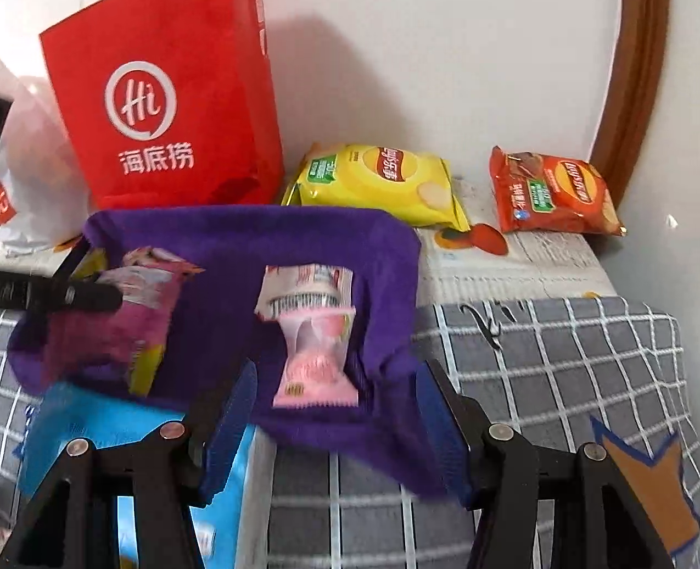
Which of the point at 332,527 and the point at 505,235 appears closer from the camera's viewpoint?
the point at 332,527

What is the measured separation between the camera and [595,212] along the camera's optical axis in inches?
13.23

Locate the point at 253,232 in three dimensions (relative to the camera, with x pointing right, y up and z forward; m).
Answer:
(-0.092, 0.050, 0.314)

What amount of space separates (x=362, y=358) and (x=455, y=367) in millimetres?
69

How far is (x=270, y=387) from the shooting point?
217 mm

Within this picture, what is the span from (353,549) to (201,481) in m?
0.146

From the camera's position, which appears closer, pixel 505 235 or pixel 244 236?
pixel 244 236

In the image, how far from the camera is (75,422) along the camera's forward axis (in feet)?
0.439

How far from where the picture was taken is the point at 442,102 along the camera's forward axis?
37.1 cm

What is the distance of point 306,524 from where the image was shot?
0.529 ft

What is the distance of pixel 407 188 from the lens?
0.335 meters

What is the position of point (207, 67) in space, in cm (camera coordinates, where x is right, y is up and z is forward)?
(-11.6, 17.9, 21.9)

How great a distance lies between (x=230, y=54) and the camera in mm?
211

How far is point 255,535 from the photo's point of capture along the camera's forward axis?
13.1cm

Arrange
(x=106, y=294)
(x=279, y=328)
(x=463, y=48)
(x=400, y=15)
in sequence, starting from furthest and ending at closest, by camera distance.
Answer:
(x=463, y=48) > (x=400, y=15) > (x=279, y=328) > (x=106, y=294)

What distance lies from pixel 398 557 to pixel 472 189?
41.1cm

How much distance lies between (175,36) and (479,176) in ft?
1.346
